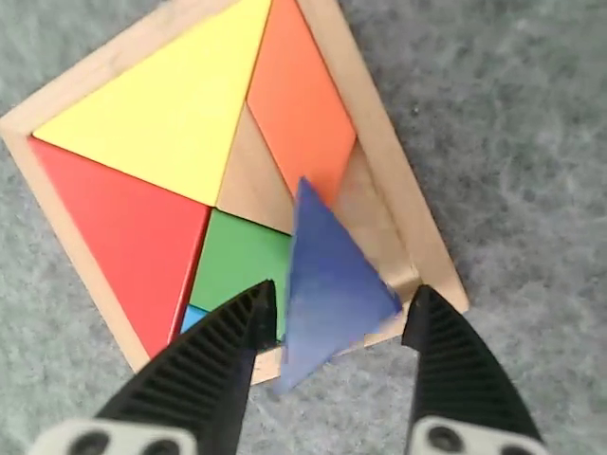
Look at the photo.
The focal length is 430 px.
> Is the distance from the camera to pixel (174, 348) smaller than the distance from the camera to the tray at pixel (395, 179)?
yes
